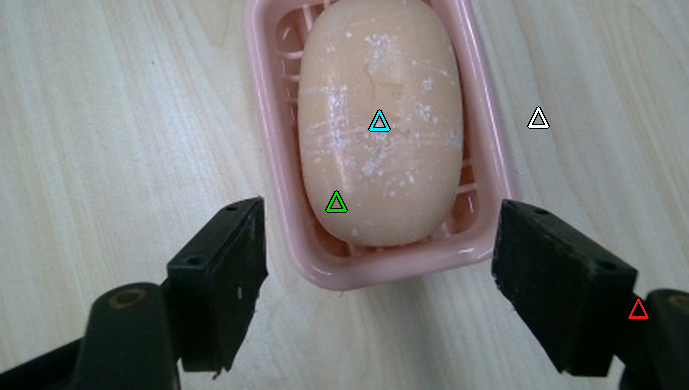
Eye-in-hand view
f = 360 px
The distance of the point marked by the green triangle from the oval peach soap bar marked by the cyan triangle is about 3.0 cm.
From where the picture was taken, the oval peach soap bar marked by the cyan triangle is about 11.5 cm away.
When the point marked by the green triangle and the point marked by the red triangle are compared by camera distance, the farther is the point marked by the green triangle.
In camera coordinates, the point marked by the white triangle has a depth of 15.8 cm.
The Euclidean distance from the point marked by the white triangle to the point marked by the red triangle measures 11.6 cm.
